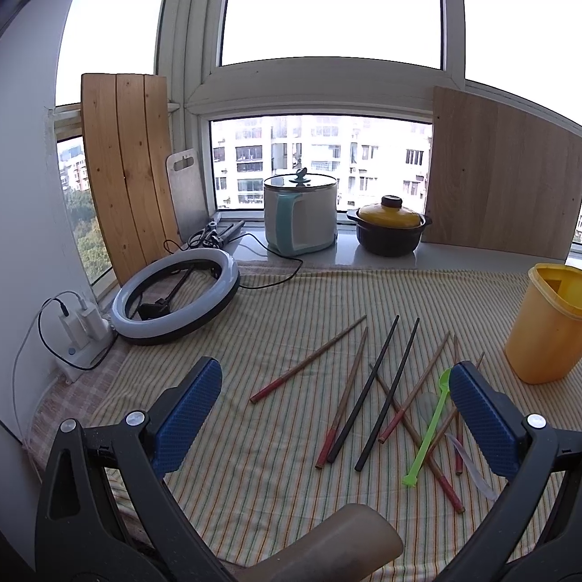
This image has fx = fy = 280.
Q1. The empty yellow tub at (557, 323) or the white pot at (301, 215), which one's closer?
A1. The empty yellow tub.

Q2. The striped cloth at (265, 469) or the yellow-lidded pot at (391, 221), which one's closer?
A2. The striped cloth.

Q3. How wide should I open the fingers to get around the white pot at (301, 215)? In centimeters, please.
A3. Approx. 16.0 cm.

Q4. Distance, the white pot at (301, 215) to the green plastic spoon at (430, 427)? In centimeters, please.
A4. Approx. 44.0 cm.

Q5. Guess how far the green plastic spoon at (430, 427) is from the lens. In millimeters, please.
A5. Approx. 256 mm.

